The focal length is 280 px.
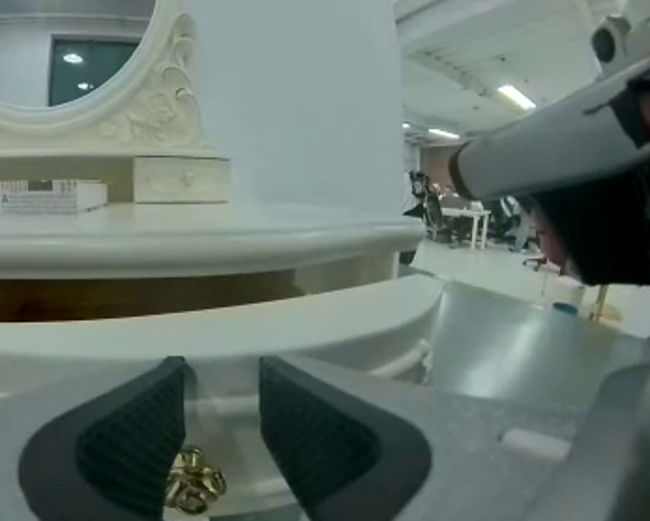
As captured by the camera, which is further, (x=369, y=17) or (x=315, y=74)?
(x=369, y=17)

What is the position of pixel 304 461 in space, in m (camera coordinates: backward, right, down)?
(-0.093, -0.003, 0.071)

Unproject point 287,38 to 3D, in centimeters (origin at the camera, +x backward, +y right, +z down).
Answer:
(-62.2, -5.9, -58.4)

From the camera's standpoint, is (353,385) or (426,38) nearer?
(353,385)

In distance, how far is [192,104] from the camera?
48.2cm

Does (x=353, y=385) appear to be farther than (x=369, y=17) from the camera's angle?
No

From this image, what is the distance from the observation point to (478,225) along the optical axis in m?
5.409

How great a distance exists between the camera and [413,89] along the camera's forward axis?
4333 millimetres

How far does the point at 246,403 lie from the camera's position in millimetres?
114

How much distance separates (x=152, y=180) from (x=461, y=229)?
5645mm

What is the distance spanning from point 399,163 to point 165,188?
81.8 cm

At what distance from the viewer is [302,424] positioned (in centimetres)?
9.2

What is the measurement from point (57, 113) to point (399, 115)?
3.333ft

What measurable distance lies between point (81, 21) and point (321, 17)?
14.332 feet

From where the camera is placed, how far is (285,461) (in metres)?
0.102

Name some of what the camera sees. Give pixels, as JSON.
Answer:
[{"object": "oval mirror", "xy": [53, 10]}, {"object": "drawer", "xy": [128, 340]}]

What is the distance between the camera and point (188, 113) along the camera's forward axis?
0.482 meters

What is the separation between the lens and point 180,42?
43.4cm
